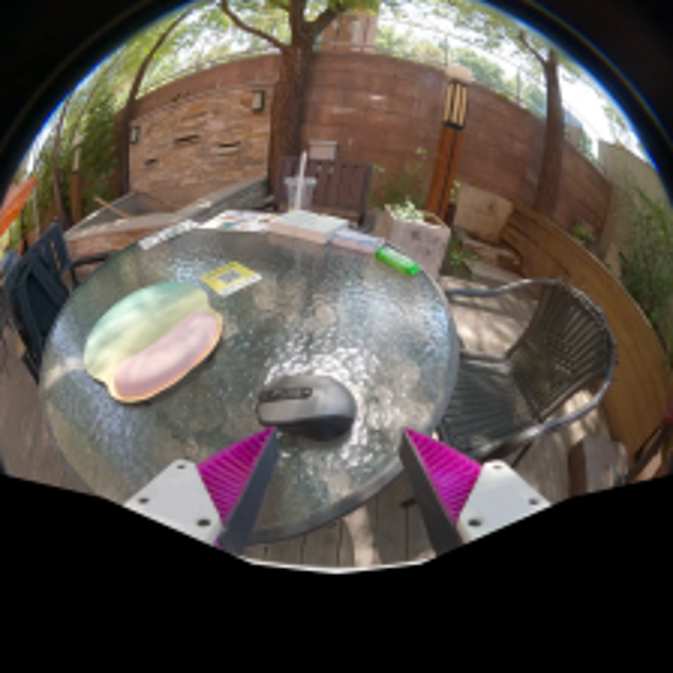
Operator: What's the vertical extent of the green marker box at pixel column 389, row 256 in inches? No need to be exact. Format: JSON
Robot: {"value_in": 1}
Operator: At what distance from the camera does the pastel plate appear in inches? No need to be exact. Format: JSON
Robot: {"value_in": 11}
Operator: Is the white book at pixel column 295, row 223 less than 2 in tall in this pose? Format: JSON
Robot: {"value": true}
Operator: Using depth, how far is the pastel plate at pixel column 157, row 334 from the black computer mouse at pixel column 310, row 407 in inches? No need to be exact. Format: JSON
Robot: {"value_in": 9}
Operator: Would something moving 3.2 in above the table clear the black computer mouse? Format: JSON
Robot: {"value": true}
